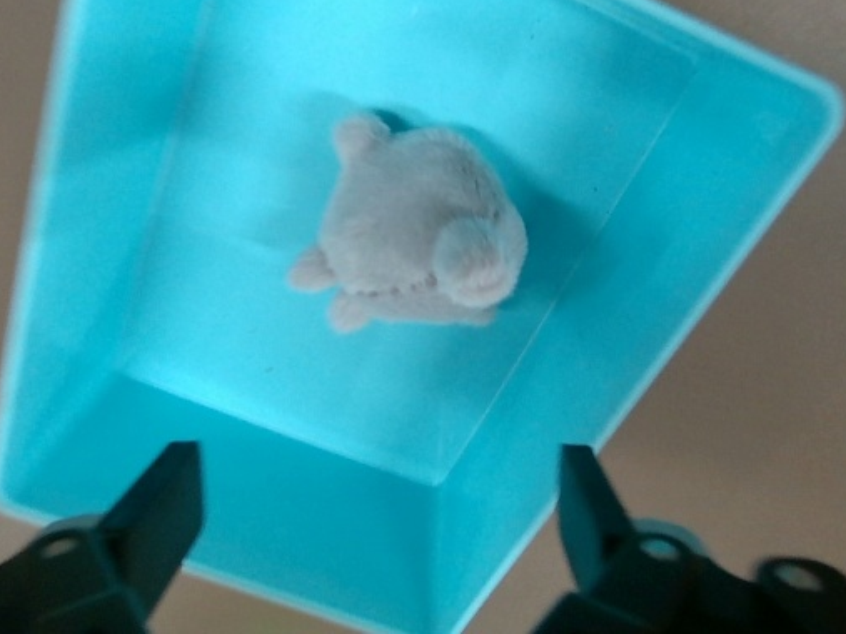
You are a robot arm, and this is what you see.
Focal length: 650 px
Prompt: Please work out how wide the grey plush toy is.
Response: Roughly 9.0 centimetres

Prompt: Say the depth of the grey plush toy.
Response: Roughly 27.1 centimetres

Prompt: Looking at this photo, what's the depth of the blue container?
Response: Roughly 26.5 centimetres

